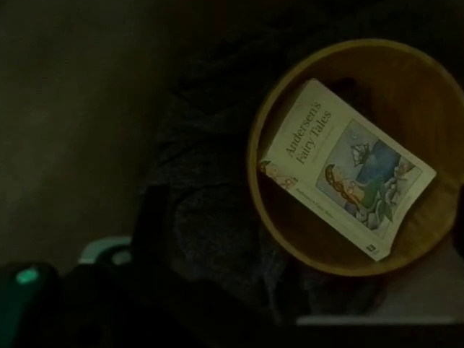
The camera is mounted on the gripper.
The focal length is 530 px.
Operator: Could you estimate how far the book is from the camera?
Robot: ~0.645m.
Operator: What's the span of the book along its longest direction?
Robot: ~0.197m.
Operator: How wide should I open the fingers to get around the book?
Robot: ~0.132m.
